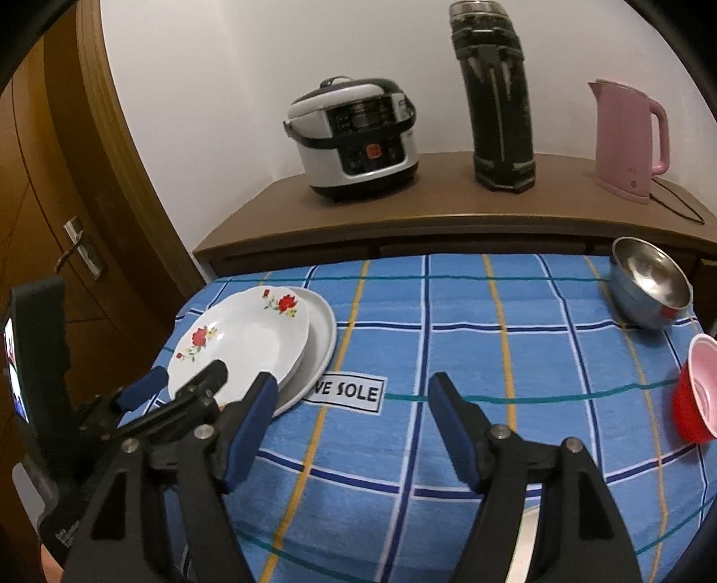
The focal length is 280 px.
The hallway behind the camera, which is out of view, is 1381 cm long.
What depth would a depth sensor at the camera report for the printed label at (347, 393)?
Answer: 234 millimeters
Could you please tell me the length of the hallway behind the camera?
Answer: 1381 cm
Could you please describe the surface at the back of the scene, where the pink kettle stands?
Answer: The pink kettle stands on a brown raised counter against a white wall.
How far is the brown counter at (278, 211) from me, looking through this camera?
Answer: 514 millimeters
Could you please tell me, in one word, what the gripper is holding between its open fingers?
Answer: Nothing
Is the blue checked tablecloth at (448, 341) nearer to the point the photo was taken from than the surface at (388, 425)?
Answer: no
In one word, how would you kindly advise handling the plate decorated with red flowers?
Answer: Gently
